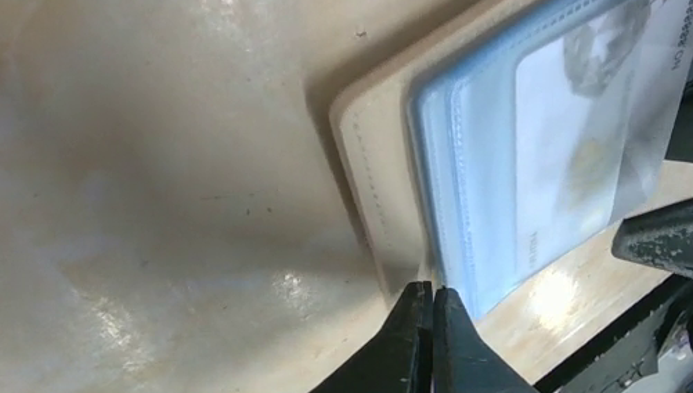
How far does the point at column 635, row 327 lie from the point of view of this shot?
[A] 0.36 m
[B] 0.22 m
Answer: A
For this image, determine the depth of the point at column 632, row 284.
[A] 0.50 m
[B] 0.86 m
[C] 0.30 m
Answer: C
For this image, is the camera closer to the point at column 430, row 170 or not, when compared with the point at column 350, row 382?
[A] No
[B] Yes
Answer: A
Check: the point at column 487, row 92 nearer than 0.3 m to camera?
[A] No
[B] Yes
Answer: B
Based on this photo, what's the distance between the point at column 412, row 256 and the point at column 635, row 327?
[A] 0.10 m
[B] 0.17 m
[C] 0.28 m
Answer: C
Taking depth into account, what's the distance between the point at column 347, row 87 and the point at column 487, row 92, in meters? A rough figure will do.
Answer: 0.03 m.
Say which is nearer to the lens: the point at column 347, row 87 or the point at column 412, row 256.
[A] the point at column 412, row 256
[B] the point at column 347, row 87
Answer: B
